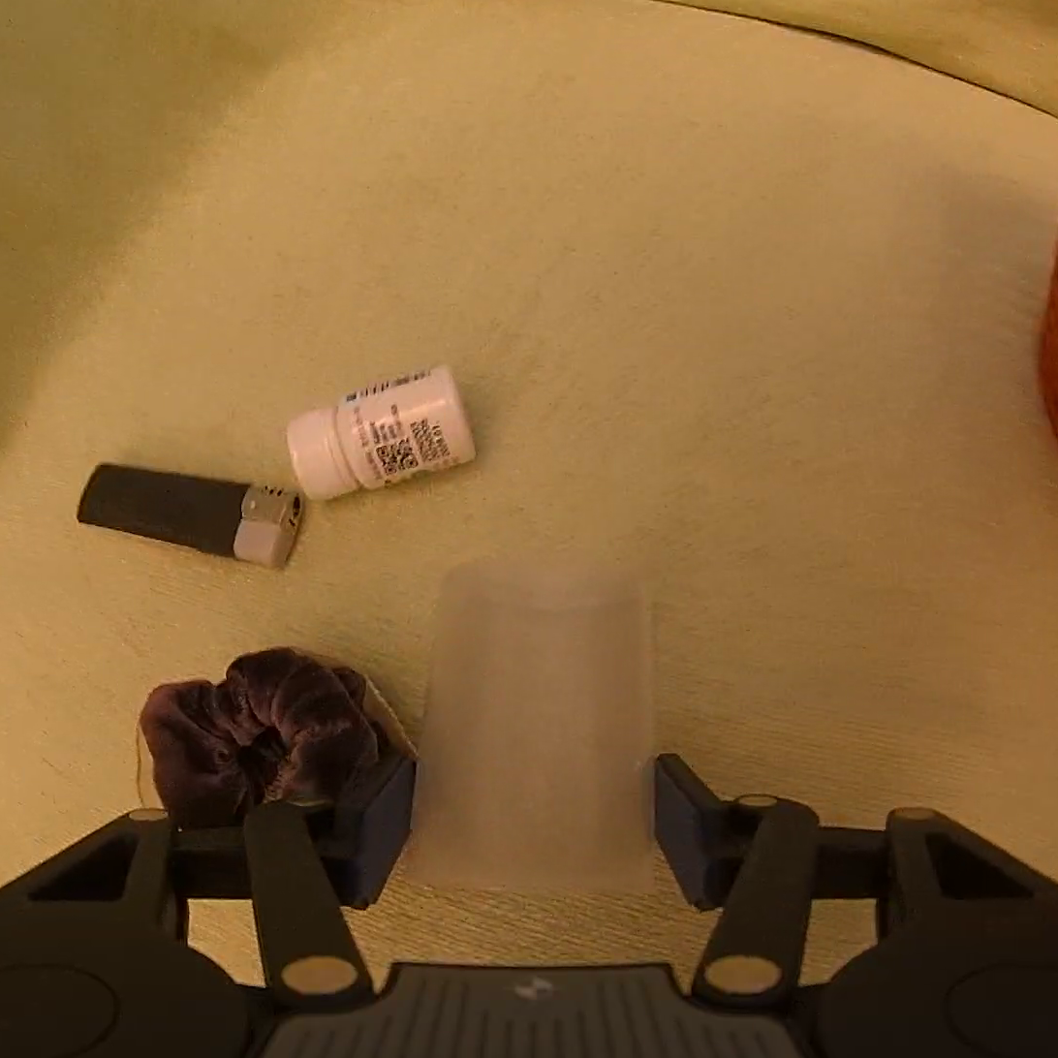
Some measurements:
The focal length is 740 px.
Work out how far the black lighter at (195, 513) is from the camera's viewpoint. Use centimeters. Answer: From the viewpoint of this photo, the black lighter at (195, 513) is 17.4 cm away.
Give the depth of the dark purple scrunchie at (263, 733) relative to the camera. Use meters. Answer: The distance between the lens and the dark purple scrunchie at (263, 733) is 0.142 m.
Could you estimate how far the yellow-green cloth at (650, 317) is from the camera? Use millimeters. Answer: Measured from the camera, the yellow-green cloth at (650, 317) is 190 mm away.
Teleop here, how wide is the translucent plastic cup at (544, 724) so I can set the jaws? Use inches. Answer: A gripper closing on the translucent plastic cup at (544, 724) needs an opening of about 1.9 in.
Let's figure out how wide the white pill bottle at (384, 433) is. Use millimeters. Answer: The real-world width of the white pill bottle at (384, 433) is close to 24 mm.
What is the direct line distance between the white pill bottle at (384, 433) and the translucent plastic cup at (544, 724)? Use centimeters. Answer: The straight-line distance between the white pill bottle at (384, 433) and the translucent plastic cup at (544, 724) is 7.3 cm.
